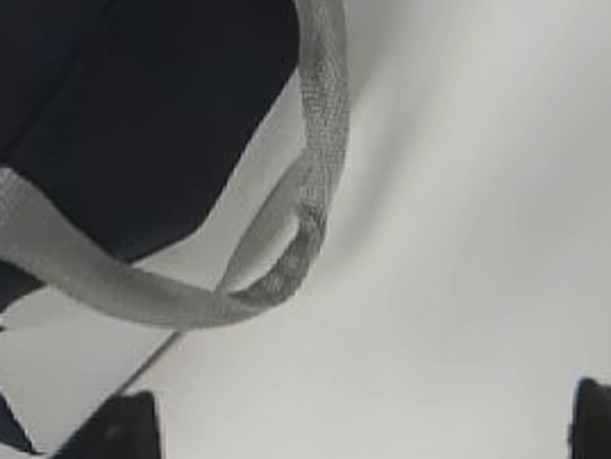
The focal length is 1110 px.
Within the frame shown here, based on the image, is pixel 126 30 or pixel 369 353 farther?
pixel 369 353

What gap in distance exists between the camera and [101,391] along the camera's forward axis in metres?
0.46

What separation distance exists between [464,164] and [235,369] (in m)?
0.13

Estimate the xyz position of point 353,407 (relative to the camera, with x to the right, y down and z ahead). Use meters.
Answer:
(0.020, 0.073, 0.454)

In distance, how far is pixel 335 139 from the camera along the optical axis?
15.43 inches

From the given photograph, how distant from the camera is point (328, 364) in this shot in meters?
0.46

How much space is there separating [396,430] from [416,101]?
0.14 meters

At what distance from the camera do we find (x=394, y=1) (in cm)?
49.4

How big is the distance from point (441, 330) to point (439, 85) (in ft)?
0.35

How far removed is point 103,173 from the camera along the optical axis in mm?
291

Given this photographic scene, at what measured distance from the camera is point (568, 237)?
464mm

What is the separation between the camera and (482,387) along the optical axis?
452mm

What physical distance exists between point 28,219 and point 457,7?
0.27 m

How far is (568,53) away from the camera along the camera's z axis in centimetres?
48.3

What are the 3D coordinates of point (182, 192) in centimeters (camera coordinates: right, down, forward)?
(-3.6, -1.1, 32.7)

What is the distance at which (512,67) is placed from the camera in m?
0.48

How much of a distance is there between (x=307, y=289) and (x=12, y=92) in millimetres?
223

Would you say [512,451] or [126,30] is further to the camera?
[512,451]

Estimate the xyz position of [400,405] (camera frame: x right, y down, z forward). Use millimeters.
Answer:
(39, 72, 453)

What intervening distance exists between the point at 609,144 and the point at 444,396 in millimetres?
130
